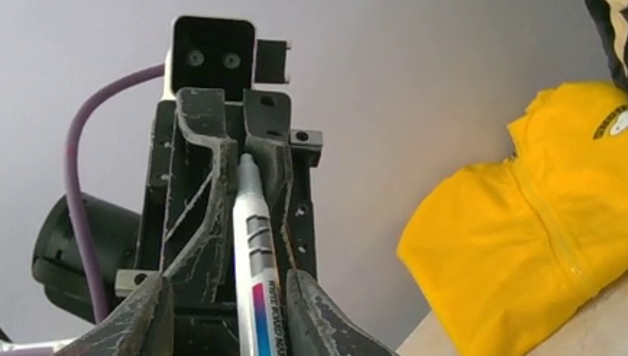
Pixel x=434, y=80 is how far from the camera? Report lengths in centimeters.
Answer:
77.1 centimeters
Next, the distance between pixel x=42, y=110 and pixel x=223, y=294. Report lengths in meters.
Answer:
0.552 meters
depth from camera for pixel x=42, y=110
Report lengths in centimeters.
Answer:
68.7 centimeters
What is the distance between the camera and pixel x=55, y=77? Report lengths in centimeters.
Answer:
68.4 centimeters
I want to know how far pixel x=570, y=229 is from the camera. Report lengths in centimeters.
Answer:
60.2 centimeters
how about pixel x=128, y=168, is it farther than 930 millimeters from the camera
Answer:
No
